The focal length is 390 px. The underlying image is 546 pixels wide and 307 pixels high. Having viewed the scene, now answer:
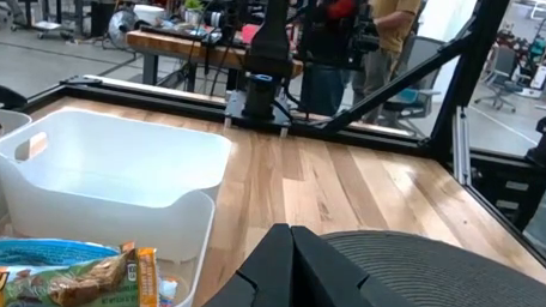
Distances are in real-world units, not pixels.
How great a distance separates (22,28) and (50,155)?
15.945 ft

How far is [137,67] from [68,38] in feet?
4.027

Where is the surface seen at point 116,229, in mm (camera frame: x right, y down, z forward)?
(-134, 65, 323)

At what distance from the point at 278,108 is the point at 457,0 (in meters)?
3.672

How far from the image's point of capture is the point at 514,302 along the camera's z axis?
1.274 feet

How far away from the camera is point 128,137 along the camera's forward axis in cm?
44.1

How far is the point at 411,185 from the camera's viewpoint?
25.42 inches

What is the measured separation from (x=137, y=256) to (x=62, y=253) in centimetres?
7.6

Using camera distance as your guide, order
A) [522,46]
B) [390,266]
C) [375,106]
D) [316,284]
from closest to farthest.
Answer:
[316,284]
[390,266]
[375,106]
[522,46]

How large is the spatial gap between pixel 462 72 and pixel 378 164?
234 millimetres

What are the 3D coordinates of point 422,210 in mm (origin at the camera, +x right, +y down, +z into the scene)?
(214, 83, 560)

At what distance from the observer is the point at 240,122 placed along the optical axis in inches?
29.18

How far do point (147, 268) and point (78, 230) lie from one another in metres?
0.112

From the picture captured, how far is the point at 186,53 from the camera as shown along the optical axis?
1.781 meters

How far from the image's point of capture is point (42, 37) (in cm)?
425.9

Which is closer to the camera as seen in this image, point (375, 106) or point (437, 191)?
point (437, 191)

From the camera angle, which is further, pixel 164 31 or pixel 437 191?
pixel 164 31

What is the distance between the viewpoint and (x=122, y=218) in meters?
0.318

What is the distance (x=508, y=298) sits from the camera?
39.3 cm

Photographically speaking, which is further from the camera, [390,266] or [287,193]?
[287,193]

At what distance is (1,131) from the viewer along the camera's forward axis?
1.342ft

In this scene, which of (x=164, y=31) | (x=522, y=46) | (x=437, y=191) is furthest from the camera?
(x=522, y=46)

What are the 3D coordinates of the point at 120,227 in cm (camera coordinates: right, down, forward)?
(-13.0, 6.3, 32.2)
